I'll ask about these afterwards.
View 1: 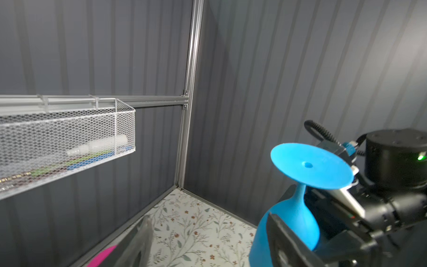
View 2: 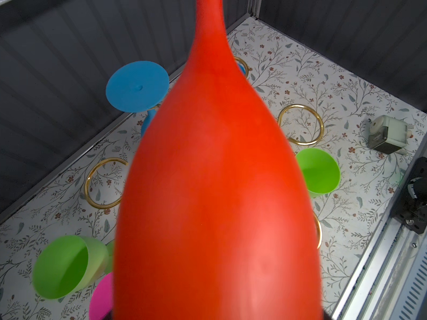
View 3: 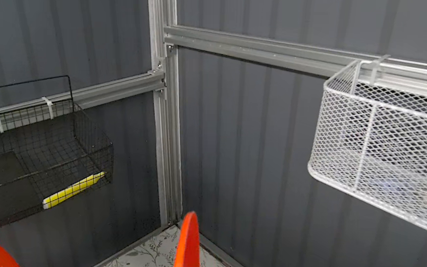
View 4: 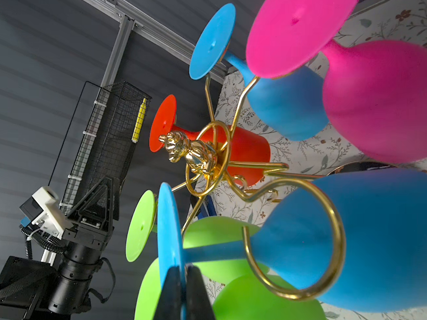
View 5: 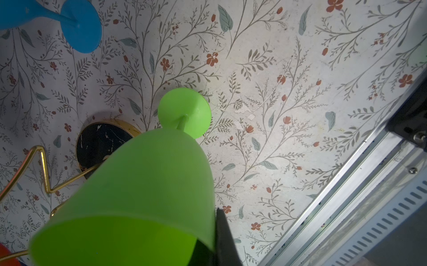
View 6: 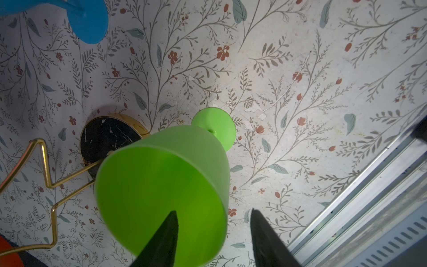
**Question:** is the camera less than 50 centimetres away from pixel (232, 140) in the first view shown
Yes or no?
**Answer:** No

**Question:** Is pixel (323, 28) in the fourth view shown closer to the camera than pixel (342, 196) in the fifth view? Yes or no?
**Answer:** Yes

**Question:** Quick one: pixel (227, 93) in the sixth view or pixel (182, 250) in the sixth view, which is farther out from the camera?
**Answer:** pixel (227, 93) in the sixth view

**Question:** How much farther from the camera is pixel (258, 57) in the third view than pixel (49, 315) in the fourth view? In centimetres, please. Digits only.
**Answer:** 26.2

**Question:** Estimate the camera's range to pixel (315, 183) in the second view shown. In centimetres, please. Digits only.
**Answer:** 36.8

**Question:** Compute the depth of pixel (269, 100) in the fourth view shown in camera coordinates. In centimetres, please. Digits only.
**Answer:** 26.4

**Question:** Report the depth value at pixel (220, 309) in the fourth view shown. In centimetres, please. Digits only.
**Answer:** 19.4

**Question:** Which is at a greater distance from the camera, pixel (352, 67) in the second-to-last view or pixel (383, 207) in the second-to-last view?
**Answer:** pixel (383, 207) in the second-to-last view

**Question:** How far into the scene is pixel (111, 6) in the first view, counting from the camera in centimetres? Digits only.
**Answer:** 39.7

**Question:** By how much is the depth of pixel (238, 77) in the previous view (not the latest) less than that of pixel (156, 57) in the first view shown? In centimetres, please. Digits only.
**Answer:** 34.1

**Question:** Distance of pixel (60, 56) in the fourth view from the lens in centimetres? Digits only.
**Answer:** 56.6

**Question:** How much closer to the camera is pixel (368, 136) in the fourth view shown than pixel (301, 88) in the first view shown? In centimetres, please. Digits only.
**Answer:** 38.8

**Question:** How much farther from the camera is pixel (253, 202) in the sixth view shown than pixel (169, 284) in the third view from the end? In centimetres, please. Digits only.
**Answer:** 18.5

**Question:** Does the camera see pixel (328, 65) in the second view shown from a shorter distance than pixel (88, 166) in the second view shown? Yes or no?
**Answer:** No

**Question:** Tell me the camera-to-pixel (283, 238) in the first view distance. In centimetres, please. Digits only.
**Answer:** 7.5

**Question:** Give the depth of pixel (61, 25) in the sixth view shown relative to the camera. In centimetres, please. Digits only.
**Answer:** 24.7

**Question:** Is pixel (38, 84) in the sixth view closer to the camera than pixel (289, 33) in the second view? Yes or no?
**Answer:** Yes

